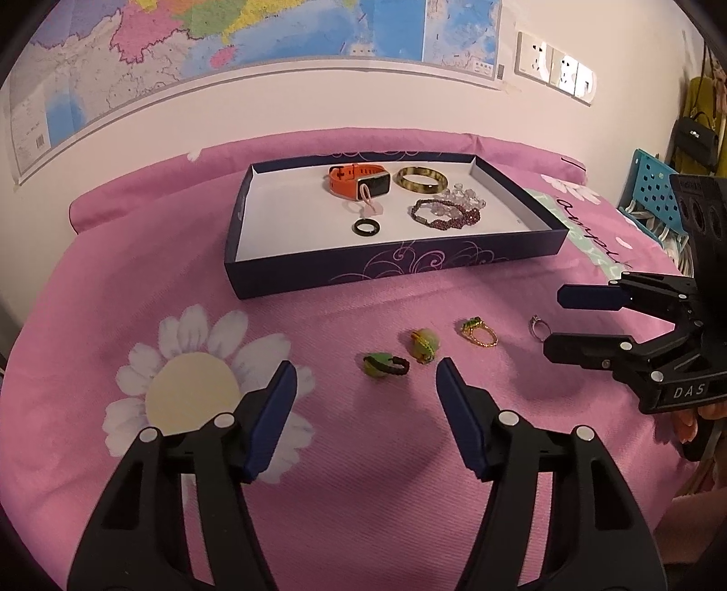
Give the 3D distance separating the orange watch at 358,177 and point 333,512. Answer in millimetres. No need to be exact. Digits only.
265

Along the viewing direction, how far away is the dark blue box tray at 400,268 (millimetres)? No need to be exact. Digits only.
197

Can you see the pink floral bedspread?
Yes

